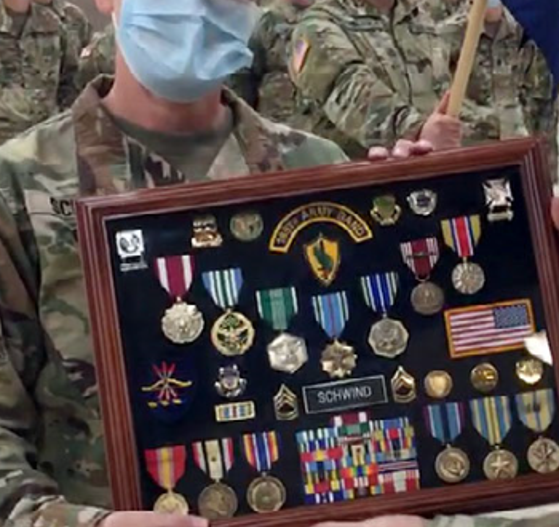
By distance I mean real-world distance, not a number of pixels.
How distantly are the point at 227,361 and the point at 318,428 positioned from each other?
0.43 feet

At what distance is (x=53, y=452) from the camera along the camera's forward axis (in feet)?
4.72

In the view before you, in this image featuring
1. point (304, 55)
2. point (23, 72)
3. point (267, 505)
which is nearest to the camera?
point (267, 505)

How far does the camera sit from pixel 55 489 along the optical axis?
4.32 ft

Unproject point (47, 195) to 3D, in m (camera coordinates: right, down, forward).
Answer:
(-0.29, -0.09, 1.40)

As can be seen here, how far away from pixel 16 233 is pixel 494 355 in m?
0.61

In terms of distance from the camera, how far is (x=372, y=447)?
1238 millimetres

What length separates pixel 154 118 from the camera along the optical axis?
1513 millimetres

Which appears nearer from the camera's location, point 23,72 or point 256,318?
point 256,318

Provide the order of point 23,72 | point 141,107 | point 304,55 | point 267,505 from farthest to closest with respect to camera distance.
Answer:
1. point 23,72
2. point 304,55
3. point 141,107
4. point 267,505

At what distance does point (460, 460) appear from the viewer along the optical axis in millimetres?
1246

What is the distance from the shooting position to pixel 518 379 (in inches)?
49.3

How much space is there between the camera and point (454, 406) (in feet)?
4.11

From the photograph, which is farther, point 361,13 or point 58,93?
point 58,93

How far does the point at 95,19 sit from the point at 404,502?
1633 cm

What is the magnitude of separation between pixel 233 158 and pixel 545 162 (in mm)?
460

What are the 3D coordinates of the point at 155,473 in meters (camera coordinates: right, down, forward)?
(-0.14, 0.24, 1.24)

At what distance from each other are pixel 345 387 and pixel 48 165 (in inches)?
19.5

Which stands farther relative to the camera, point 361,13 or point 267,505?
point 361,13

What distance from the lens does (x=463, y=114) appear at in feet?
18.0

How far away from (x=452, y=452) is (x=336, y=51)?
3022mm

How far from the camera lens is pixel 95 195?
1338 millimetres

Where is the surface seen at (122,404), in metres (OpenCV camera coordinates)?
(-0.18, 0.16, 1.24)
